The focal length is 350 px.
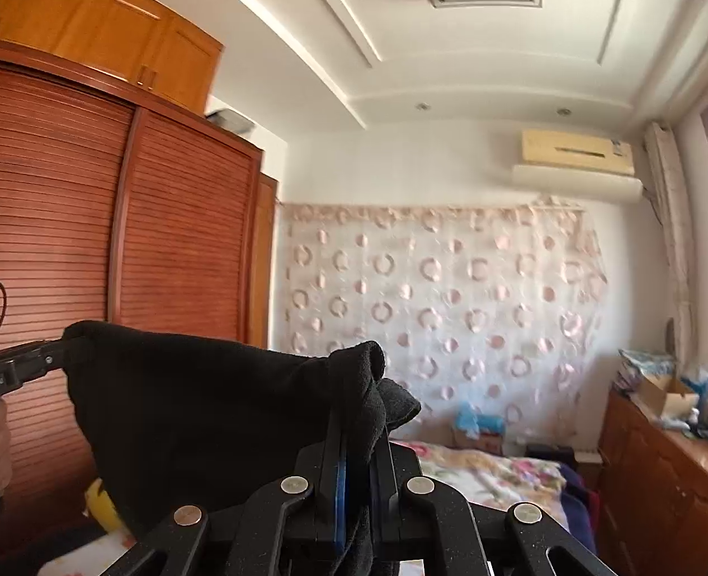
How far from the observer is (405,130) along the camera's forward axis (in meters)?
2.35

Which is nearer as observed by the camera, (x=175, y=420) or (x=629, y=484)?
(x=175, y=420)

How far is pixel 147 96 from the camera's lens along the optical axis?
97.2cm

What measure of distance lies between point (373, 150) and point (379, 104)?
36.9 centimetres

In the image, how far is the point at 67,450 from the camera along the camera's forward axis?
69.6 cm

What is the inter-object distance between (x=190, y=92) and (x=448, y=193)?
1658mm

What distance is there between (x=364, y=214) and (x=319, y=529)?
242.1cm

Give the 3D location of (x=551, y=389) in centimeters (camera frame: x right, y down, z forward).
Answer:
(124.3, 59.9, 188.5)

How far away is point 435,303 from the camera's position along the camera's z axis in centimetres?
221.1

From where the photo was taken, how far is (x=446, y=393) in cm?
215.5

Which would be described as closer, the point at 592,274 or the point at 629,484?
the point at 629,484

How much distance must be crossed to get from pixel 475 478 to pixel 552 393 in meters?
1.02

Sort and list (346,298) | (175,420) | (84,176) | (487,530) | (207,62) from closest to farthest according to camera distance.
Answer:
(487,530), (175,420), (84,176), (207,62), (346,298)

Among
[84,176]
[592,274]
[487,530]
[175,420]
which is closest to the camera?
[487,530]

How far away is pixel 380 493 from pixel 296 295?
253.4cm

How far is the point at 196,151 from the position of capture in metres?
1.24

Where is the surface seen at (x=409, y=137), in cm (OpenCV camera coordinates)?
(39.0, -108.6, 233.8)

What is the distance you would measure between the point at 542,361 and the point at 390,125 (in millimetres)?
1921

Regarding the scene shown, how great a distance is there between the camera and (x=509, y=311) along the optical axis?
2037mm

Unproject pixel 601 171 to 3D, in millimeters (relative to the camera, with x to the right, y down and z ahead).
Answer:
(1511, -783, 1699)

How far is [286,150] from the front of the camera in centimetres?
270.4

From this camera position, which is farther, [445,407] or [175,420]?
[445,407]

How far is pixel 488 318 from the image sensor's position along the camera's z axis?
2.09m
